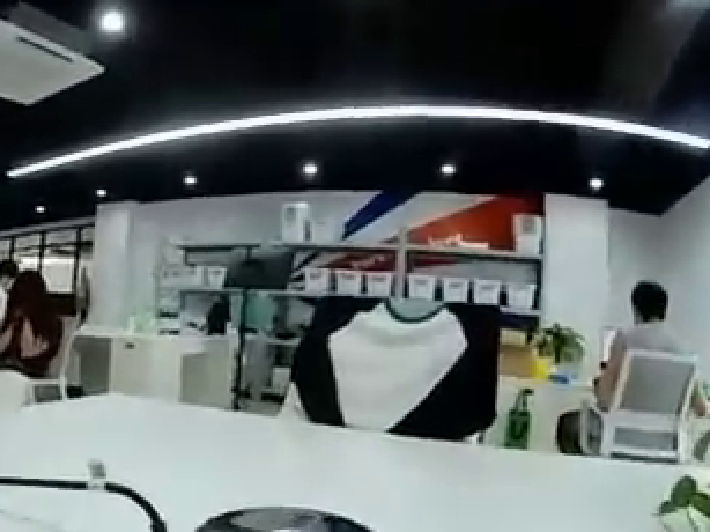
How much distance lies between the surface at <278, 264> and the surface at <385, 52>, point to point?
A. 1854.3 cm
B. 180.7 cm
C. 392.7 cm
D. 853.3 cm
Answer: B. 180.7 cm
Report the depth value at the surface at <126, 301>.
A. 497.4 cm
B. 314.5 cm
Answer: A. 497.4 cm
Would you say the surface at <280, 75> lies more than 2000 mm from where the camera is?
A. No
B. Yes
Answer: B. Yes
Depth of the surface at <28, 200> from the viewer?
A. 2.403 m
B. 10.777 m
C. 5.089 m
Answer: C. 5.089 m
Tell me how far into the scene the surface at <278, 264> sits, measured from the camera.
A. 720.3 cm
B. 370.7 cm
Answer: B. 370.7 cm
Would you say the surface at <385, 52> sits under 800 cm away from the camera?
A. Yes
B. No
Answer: A. Yes
